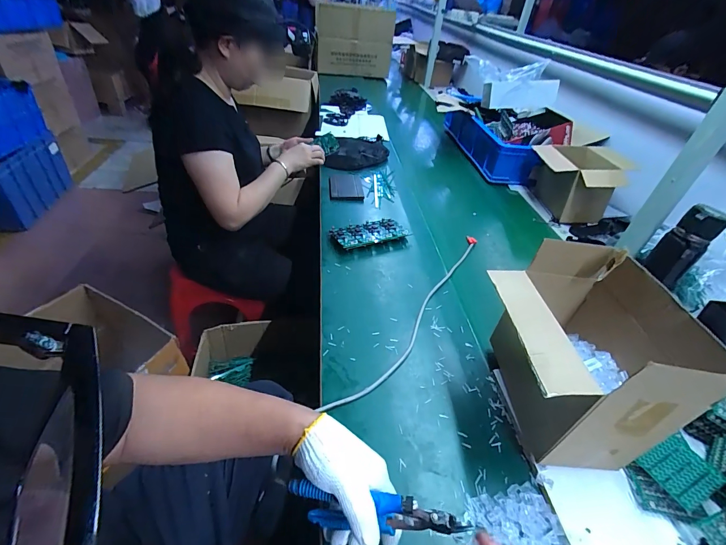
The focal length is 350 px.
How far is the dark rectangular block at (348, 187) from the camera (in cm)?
111.0
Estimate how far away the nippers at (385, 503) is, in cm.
37.5
